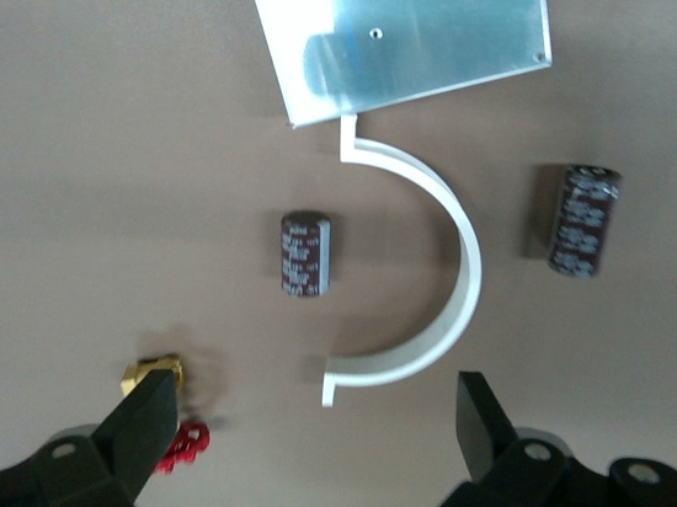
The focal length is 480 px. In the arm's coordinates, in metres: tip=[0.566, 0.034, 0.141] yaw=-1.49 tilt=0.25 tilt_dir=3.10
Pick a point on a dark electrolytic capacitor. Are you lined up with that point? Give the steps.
Dark electrolytic capacitor: at (590, 190)
Going straight down, the gripper lands at: (336, 236)
Error right in the picture ≈ 0.142 m
Error up in the picture ≈ 0.039 m
Picture right, in the arm's axes = (cos(yaw), sin(yaw)) = (cos(-1.49), sin(-1.49)) = (0.081, -0.997)
Picture up, in the arm's axes = (-sin(yaw), cos(yaw)) = (0.997, 0.081)
Move = error right * picture right + error up * picture up = 0.142 * (0.081, -0.997) + 0.039 * (0.997, 0.081) = (0.050, -0.138) m
Goal = tip + move = (0.566, 0.034) + (0.050, -0.138) = (0.616, -0.104) m
Distance to move = sqrt(0.050^2 + (-0.138)^2) = 0.147 m
Lined up (within 0.02 m)? 0.147 >= 0.02, so no
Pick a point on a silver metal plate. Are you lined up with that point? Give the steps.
Silver metal plate: at (384, 9)
Going straight down, the gripper lands at: (336, 236)
Error right in the picture ≈ 0.028 m
Error up in the picture ≈ 0.130 m
Picture right, in the arm's axes = (cos(yaw), sin(yaw)) = (cos(-1.49), sin(-1.49)) = (0.081, -0.997)
Picture up, in the arm's axes = (-sin(yaw), cos(yaw)) = (0.997, 0.081)
Move = error right * picture right + error up * picture up = 0.028 * (0.081, -0.997) + 0.130 * (0.997, 0.081) = (0.132, -0.017) m
Goal = tip + move = (0.566, 0.034) + (0.132, -0.017) = (0.698, 0.017) m
Distance to move = sqrt(0.132^2 + (-0.017)^2) = 0.133 m
Lined up (within 0.02 m)? 0.133 >= 0.02, so no
